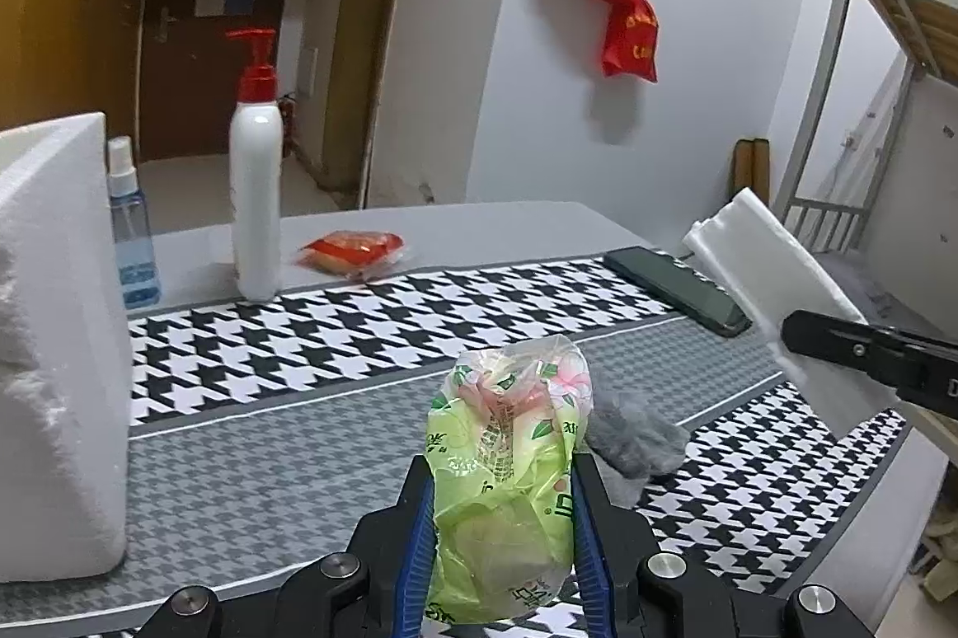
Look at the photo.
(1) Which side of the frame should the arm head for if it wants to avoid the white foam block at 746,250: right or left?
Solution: left
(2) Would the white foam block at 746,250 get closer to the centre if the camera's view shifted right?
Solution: yes
